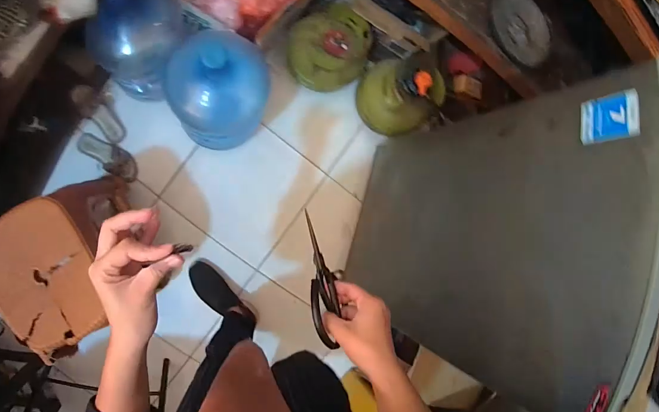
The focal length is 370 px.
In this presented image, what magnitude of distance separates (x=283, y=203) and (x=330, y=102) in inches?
15.57

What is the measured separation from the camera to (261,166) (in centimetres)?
149.6

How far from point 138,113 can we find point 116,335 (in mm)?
2232

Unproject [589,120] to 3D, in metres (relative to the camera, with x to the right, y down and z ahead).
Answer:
(0.395, -0.111, 0.439)

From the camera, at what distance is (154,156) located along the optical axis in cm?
111.0

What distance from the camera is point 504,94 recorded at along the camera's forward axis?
141.8 cm

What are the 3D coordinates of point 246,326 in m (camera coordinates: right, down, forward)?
(-0.253, 0.385, 1.099)

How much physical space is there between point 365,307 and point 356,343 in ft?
0.148

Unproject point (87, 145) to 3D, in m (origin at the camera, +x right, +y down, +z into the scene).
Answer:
(-0.796, -0.182, 1.014)

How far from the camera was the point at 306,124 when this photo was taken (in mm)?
1268

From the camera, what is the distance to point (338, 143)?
4.248ft

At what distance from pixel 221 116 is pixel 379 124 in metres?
0.532

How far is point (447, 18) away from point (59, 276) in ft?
3.577

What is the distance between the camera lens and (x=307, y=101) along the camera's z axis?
1.276 metres

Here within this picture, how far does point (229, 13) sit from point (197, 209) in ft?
2.138

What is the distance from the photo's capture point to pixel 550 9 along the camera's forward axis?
90.7cm

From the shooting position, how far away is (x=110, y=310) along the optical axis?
26.9 cm

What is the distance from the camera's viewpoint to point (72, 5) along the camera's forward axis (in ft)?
1.822
